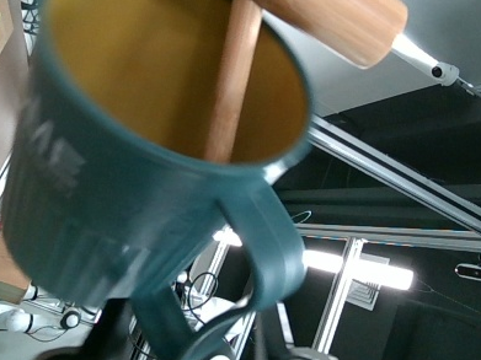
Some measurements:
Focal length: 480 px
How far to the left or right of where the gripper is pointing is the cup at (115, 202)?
left by 0.7 inches
